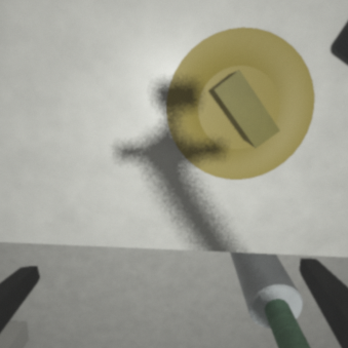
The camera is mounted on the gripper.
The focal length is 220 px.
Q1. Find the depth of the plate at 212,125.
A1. Maybe 11.6 in.

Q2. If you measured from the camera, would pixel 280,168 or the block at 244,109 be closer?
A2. The block at 244,109 is nearer.

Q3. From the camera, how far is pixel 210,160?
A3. Pixel 210,160 sits about 11.9 in away.

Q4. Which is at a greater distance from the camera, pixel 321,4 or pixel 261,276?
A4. pixel 261,276

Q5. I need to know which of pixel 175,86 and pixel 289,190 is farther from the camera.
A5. It's pixel 289,190.

